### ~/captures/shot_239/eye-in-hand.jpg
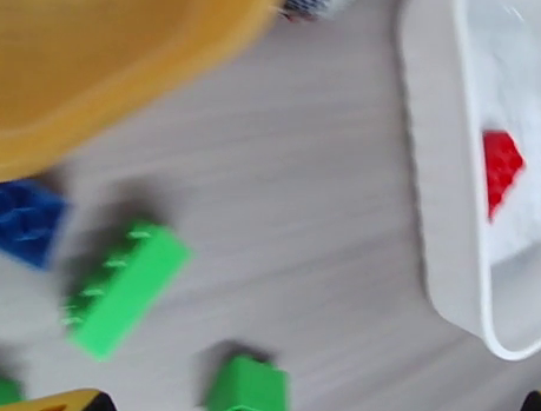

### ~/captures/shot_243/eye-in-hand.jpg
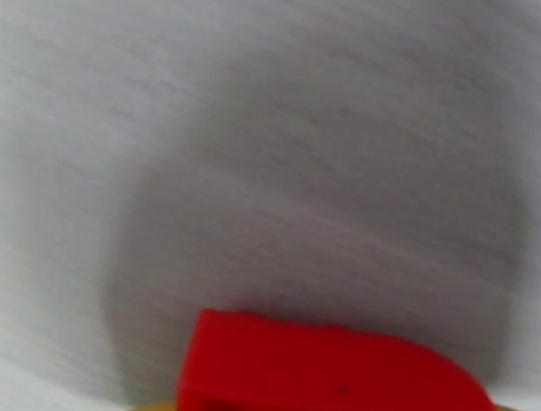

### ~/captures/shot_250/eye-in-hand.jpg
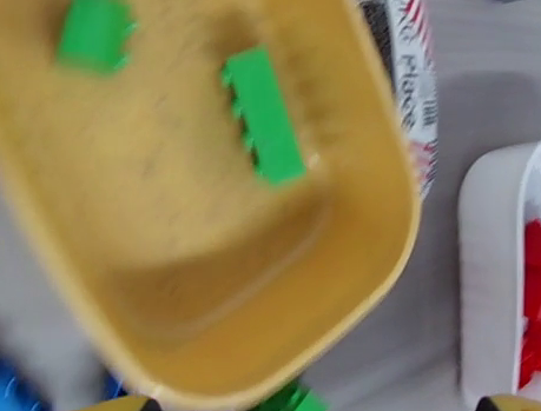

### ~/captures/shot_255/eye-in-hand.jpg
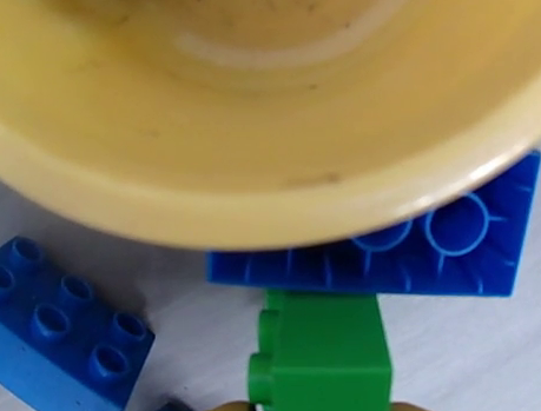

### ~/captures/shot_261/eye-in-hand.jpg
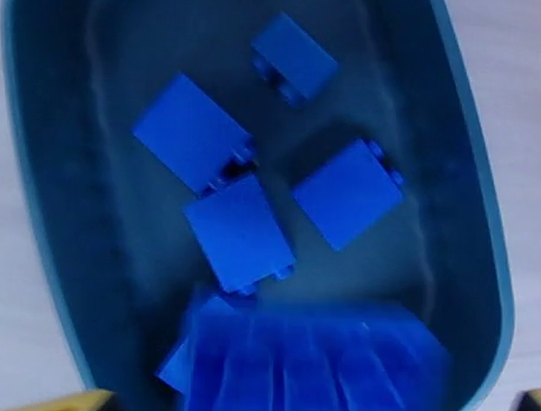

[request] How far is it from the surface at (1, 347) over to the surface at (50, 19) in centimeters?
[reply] Approx. 17.6 cm.
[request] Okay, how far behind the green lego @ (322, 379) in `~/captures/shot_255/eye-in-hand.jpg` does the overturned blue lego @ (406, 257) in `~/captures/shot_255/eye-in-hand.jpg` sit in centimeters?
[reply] Approx. 2.5 cm.
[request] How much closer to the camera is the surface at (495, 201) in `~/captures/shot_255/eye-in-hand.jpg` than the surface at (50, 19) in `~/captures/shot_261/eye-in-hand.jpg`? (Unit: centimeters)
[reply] 9.9 cm.
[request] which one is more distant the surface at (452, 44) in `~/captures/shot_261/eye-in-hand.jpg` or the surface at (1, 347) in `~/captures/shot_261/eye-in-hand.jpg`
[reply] The surface at (1, 347) in `~/captures/shot_261/eye-in-hand.jpg`.
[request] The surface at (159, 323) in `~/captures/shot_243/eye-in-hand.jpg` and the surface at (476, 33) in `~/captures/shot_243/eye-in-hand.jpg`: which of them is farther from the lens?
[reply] The surface at (159, 323) in `~/captures/shot_243/eye-in-hand.jpg`.
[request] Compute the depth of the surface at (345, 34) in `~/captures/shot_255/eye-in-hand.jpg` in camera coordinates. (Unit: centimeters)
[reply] Approx. 9.5 cm.
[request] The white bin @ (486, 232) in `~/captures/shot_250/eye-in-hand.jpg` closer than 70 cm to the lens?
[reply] Yes.
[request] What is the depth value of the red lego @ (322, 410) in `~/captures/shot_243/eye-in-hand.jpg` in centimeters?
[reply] Approx. 6.4 cm.
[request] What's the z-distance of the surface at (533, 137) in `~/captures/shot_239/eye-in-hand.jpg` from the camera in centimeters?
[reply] Approx. 34.4 cm.
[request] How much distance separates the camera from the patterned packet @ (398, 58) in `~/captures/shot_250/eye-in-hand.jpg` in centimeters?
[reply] Approx. 25.5 cm.
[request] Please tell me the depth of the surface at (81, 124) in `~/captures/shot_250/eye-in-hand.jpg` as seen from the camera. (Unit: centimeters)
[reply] Approx. 21.3 cm.
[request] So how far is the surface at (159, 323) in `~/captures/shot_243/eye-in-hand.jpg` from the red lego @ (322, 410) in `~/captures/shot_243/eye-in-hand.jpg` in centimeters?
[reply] Approx. 3.7 cm.
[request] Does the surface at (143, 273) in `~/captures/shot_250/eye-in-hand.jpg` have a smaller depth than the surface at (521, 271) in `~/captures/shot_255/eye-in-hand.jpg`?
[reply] No.
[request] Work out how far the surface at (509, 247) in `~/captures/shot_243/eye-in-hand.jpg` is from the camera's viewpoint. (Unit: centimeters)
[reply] Approx. 7.9 cm.
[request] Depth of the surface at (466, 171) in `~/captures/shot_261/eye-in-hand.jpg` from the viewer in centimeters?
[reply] Approx. 16.8 cm.
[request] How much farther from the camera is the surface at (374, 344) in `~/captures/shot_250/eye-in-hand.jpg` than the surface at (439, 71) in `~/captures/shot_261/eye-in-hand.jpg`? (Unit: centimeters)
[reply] 15.3 cm.
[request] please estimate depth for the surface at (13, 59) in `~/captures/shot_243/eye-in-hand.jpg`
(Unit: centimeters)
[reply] Approx. 7.1 cm.
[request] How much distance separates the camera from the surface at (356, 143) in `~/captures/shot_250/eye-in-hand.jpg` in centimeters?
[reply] Approx. 24.4 cm.
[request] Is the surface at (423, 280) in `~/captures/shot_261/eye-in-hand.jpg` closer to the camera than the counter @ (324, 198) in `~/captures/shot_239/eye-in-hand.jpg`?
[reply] Yes.
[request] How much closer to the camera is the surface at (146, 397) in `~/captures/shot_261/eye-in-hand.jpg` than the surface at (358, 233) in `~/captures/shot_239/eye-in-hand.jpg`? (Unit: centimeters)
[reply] 8.3 cm.
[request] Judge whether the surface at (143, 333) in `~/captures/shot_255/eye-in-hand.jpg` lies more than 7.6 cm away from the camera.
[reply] Yes.
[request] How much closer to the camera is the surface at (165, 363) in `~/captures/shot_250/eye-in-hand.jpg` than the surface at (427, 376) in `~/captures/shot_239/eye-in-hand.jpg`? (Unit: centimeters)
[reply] 10.8 cm.
